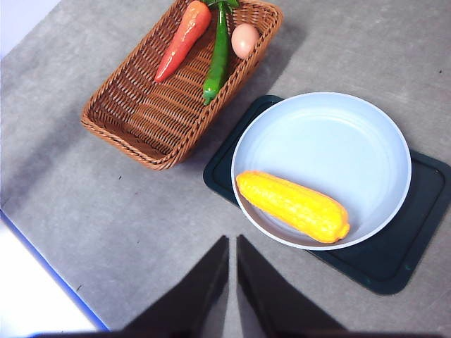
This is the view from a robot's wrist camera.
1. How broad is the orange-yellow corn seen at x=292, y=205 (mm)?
Approx. 43 millimeters.
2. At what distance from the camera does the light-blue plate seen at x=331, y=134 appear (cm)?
Approx. 40.3 centimeters.
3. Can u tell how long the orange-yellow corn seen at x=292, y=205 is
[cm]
Approx. 13.6 centimeters.
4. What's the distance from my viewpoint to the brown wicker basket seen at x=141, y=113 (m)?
Approx. 0.504 meters.
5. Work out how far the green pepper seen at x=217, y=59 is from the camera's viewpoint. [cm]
Approx. 47.2 centimeters.
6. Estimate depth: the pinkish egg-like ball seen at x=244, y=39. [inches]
Approx. 18.2 inches.
